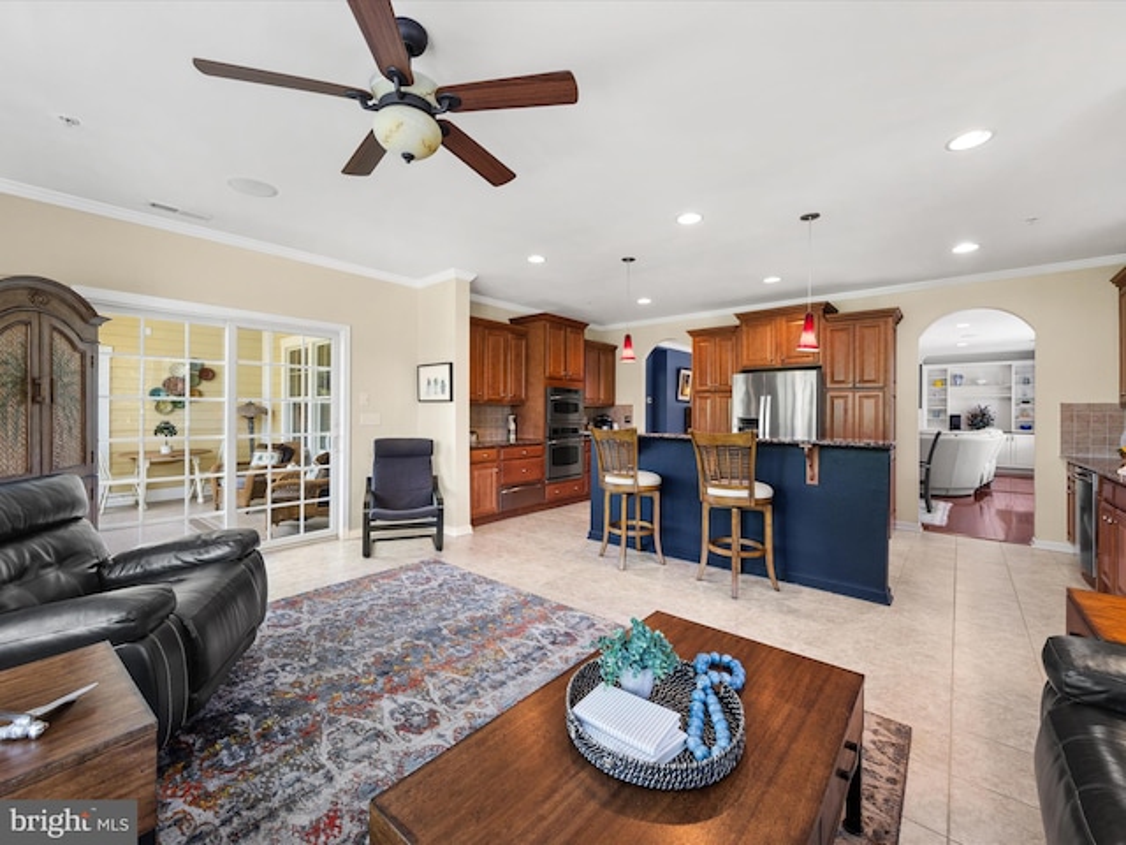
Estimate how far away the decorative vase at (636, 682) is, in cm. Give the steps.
Edge pixels: (618, 681), (654, 681)
Physical size ≈ 9.9 cm
Apparent size = 654 − 618 = 36 px
Focal length ≈ 480 px
Depth = focal length × physical size ÷ apparent size = 480 × 9.9 ÷ 36 = 132.0 cm
